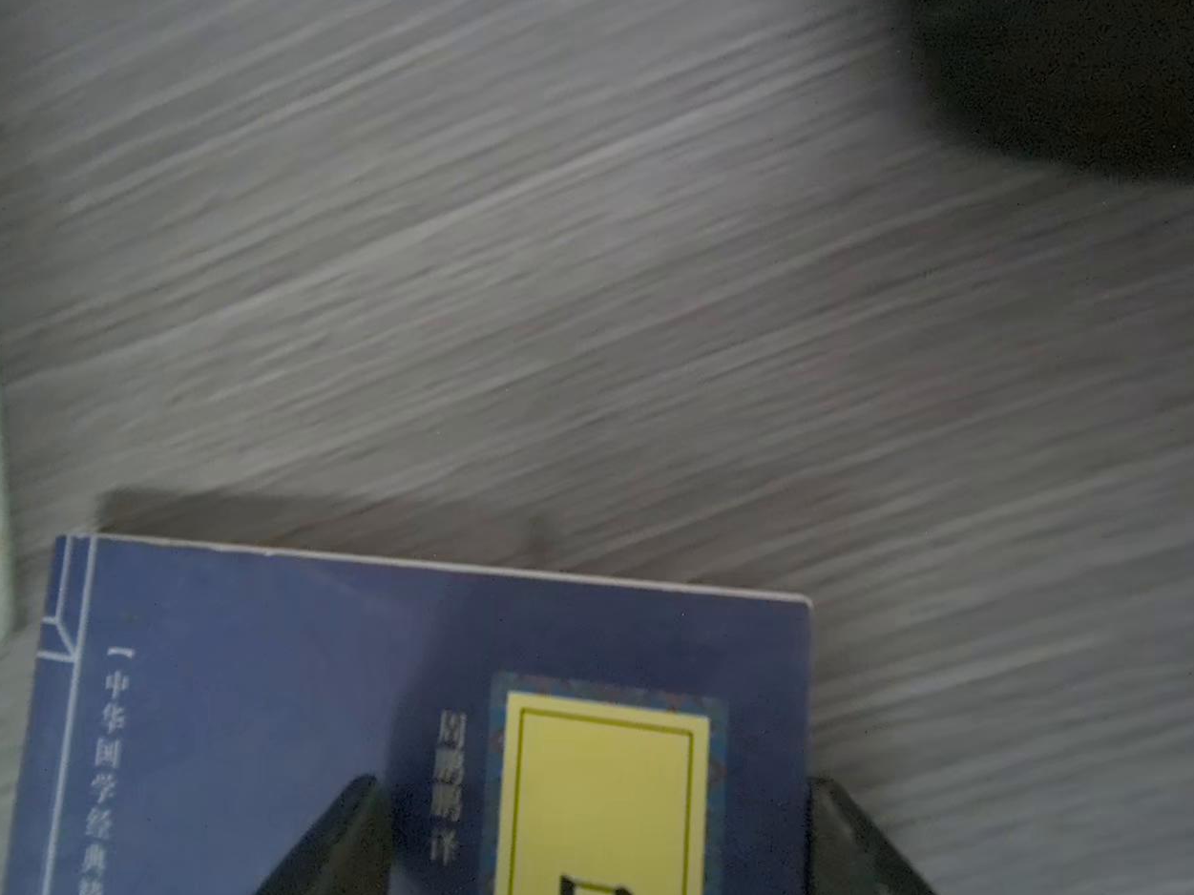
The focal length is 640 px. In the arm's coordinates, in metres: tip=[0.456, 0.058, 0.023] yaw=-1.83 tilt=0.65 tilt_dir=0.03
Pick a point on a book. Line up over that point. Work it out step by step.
Book: at (460, 783)
Going straight down, the gripper lands at: (586, 812)
Gap right in the picture ≈ -0.017 m
Gap up in the picture ≈ 0.005 m
Picture right, in the arm's axes = (cos(yaw), sin(yaw)) = (cos(-1.83), sin(-1.83)) = (-0.256, -0.967)
Picture up, in the arm's axes = (-sin(yaw), cos(yaw)) = (0.967, -0.256)
Move = gap right × picture right + gap up × picture up = -0.017 × (-0.256, -0.967) + 0.005 × (0.967, -0.256) = (0.009, 0.015) m
New position = tip + move = (0.456, 0.058) + (0.009, 0.015) = (0.465, 0.073) m
Length of the move = √(0.009² + 0.015²) = 0.017 m
Lined up before moving (within 0.02 m)? 0.017 < 0.02, so yes
